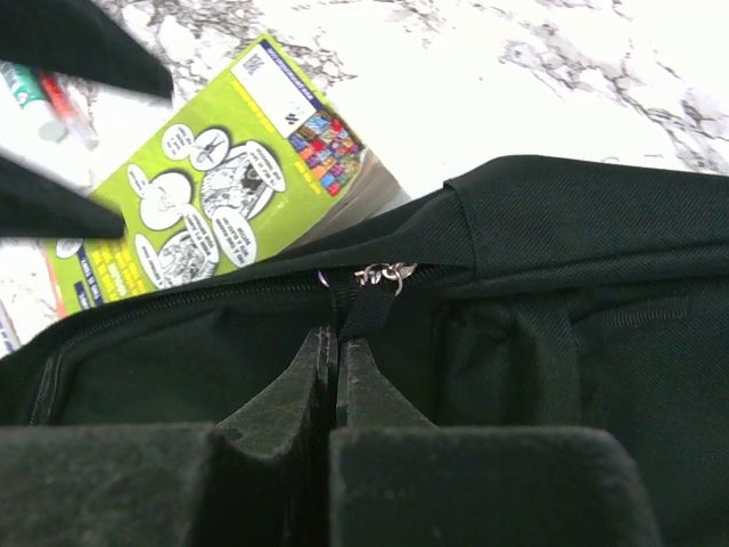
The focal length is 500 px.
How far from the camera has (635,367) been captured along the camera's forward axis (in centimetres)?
19.3

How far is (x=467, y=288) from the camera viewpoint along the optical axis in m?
0.160

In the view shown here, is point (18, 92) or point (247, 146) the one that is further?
point (18, 92)

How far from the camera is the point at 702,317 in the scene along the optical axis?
188mm

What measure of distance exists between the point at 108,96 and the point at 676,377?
0.380 metres

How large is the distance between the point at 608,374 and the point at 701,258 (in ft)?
0.185

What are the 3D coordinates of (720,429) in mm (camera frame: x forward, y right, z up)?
(188, 136, -60)

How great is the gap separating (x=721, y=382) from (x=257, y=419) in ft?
0.623

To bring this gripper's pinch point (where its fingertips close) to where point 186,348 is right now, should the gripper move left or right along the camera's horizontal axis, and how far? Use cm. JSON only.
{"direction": "left", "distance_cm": 6.3}

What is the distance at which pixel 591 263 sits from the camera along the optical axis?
0.161 metres

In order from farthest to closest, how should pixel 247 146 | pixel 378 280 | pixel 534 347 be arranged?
1. pixel 247 146
2. pixel 534 347
3. pixel 378 280

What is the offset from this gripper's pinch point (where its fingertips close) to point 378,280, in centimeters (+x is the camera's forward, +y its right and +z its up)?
(0.1, 1.1, 1.8)

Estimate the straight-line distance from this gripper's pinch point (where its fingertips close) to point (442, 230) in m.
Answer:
0.046

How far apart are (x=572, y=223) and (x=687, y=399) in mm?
91

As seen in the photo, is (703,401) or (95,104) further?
(95,104)

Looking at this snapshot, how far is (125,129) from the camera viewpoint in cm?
34.1

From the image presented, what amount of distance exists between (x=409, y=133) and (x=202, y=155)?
122mm

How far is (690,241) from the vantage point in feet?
0.531

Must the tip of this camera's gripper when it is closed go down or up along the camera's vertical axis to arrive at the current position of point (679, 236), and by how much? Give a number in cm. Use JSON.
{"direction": "up", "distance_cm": 3.2}

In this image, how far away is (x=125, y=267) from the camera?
284 mm

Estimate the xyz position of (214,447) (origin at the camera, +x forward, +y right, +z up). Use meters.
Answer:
(0.035, -0.011, -0.012)

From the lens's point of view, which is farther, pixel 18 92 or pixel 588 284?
pixel 18 92

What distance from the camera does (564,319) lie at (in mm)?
180

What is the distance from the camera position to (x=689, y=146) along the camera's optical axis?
0.833 ft

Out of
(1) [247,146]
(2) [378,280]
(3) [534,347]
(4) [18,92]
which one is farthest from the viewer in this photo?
(4) [18,92]

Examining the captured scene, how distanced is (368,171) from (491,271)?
10.5cm

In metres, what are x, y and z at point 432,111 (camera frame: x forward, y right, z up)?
(0.289, 0.039, 0.095)
